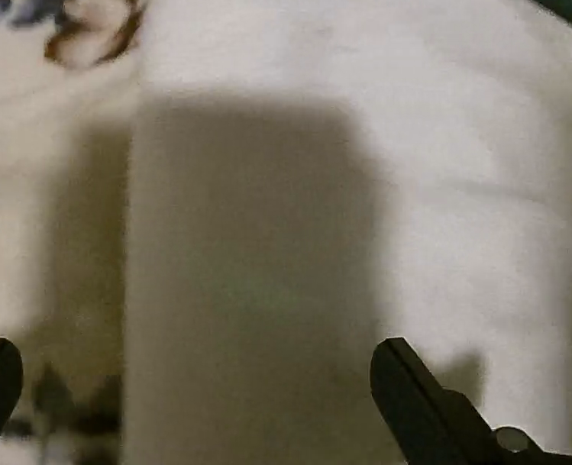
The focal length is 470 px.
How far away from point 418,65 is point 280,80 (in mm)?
76

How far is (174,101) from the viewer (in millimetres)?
159

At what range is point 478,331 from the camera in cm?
17.9

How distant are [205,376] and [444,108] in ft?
0.512

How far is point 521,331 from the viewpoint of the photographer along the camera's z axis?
0.188 m

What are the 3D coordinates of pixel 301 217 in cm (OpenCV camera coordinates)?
(0.5, -0.5, 16.4)

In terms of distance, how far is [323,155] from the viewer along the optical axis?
17.4cm

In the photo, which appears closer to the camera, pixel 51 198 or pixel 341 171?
pixel 51 198

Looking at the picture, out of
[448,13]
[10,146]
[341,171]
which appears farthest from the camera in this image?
[448,13]

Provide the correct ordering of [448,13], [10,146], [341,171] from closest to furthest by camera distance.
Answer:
[10,146]
[341,171]
[448,13]

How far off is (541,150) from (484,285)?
0.096 meters

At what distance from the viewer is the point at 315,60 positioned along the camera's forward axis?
185 mm

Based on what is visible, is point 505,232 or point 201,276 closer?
point 201,276

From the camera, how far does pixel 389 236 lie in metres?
0.175

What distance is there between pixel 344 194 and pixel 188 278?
6.5cm

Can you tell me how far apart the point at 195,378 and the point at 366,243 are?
7.7cm

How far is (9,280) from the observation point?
5.01 inches

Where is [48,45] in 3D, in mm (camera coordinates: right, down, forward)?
(-87, -71, 149)

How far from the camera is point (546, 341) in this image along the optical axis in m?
0.192

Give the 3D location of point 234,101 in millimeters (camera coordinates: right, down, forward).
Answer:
(-18, -48, 167)

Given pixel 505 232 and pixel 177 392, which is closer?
pixel 177 392

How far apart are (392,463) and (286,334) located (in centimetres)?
6.4

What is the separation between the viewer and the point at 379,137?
0.186m
